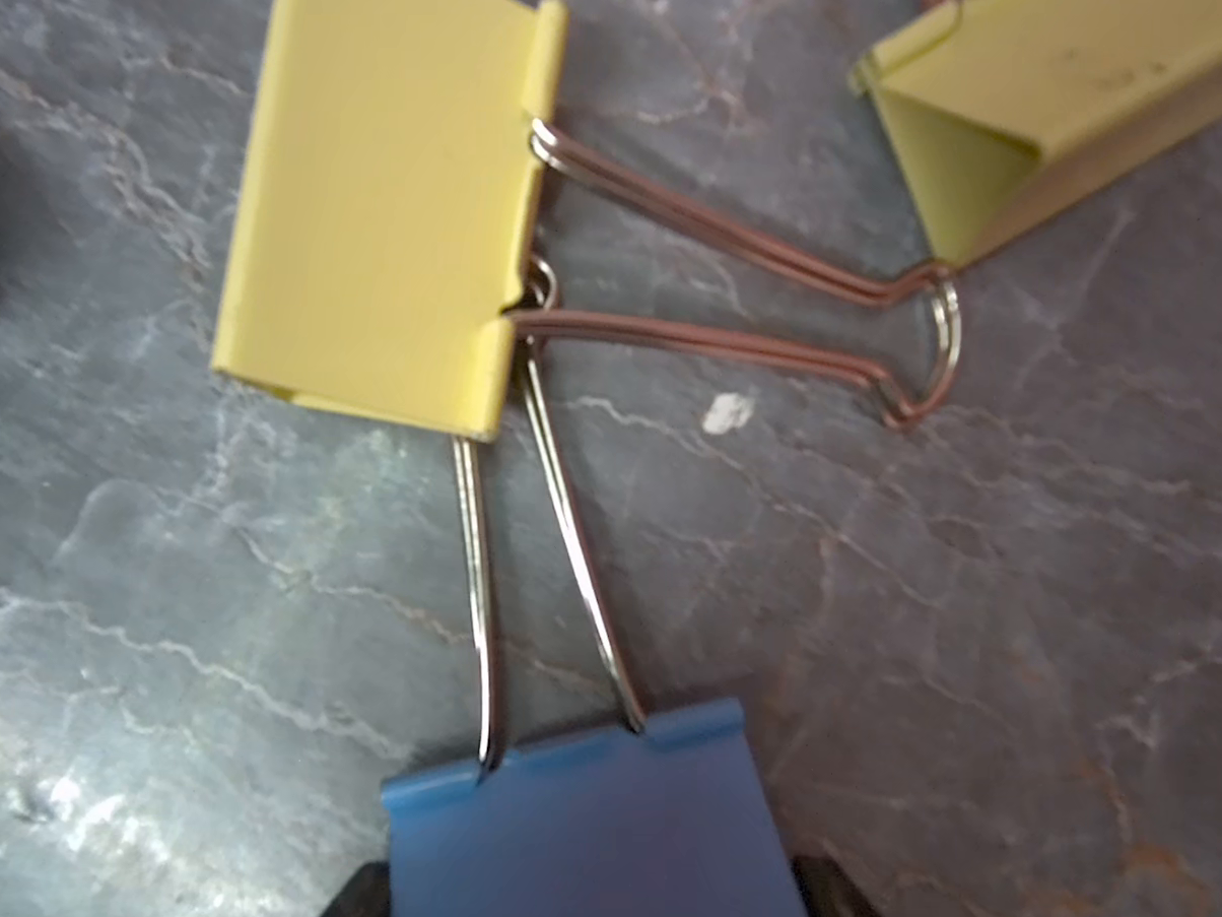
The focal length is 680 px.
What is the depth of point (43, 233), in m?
0.097
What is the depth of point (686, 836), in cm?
8.9
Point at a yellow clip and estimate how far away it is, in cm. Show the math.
Position in the image: (387, 181)
Opposite edges: (247, 147), (537, 196)
Apparent size = sqrt((537 - 247)^2 + (196 - 147)^2) = 294 px
Real size: about 3.4 cm
Distance = focal length * real size / apparent size = 680 * 3.4 / 294 = 7.9 cm
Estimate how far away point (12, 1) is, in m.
0.097
